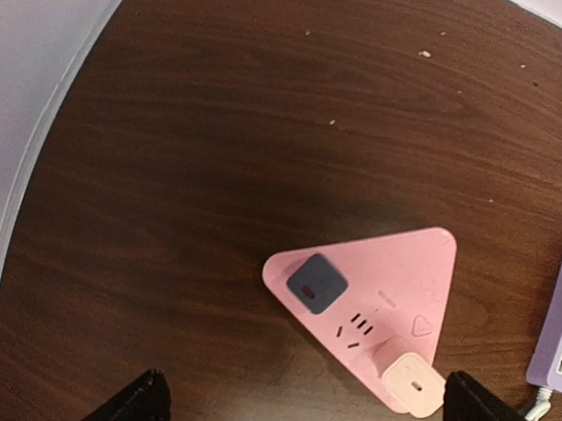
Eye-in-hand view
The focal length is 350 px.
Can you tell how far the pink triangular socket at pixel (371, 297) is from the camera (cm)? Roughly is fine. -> 22cm.
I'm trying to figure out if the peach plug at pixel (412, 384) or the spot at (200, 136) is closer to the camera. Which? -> The peach plug at pixel (412, 384).
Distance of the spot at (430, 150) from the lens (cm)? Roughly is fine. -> 29cm.
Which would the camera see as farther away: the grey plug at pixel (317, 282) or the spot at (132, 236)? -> The spot at (132, 236).
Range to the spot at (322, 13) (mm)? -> 334mm.
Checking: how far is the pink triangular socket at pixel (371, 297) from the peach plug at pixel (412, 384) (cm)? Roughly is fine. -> 7cm.
